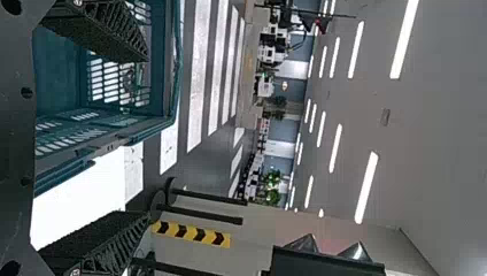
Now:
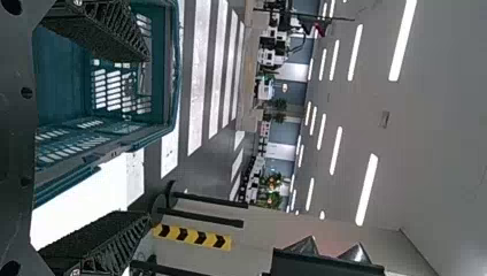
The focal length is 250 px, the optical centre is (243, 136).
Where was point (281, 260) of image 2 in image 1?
[281, 258]
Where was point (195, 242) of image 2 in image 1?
[194, 238]
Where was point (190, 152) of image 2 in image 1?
[189, 149]
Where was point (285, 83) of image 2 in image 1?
[285, 80]
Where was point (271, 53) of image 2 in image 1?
[271, 50]
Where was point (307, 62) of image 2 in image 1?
[307, 60]
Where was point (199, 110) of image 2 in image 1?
[198, 107]
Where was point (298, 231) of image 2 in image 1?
[297, 229]
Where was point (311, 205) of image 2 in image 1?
[310, 202]
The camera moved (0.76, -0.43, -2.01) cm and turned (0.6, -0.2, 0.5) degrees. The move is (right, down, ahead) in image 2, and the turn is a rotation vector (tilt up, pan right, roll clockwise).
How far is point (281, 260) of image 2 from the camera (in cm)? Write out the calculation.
In image 1: (281, 258)
Lens distortion: small
Without the rotation = (281, 258) rotated by (-0.6, 0.2, -0.5) degrees = (283, 261)
Disparity in x = 283 - 281 = 2 px, too small to triangulate
Depth by eye ~ 163.4 cm
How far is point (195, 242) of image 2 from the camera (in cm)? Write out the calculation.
In image 1: (194, 238)
Lens distortion: small
Without the rotation = (194, 238) rotated by (-0.6, 0.2, -0.5) degrees = (196, 241)
Disparity in x = 196 - 195 = 1 px, too small to triangulate
Depth by eye ~ 242.1 cm
